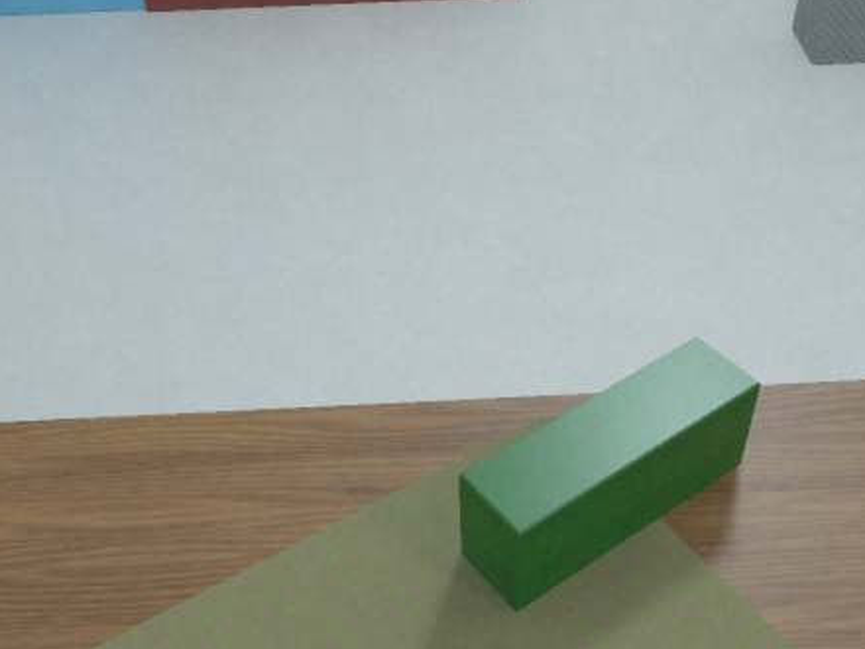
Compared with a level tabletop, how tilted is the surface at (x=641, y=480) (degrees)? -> around 90 degrees
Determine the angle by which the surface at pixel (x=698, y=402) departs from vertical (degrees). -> around 90 degrees
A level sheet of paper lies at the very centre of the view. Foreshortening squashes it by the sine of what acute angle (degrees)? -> around 42 degrees
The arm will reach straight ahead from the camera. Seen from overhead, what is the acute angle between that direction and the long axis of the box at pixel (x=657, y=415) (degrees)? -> around 56 degrees
